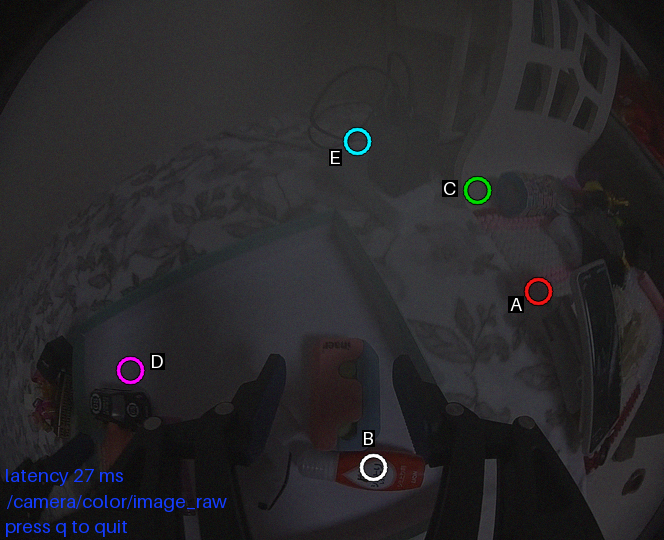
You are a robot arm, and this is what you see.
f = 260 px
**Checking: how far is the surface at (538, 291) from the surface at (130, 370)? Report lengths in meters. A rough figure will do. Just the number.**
0.39

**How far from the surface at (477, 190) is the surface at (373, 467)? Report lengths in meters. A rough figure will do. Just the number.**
0.29

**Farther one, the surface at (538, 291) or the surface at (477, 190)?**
surface at (477, 190)

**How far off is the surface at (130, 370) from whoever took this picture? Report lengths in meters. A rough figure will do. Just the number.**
0.16

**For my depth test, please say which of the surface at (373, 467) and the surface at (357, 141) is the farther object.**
surface at (357, 141)

